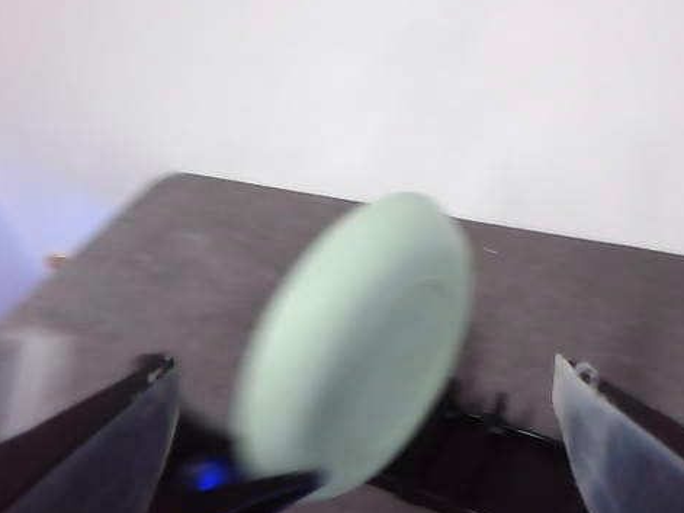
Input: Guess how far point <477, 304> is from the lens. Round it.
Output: 85 cm.
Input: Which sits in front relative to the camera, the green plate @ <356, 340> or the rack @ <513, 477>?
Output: The green plate.
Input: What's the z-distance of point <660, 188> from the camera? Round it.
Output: 80 cm.
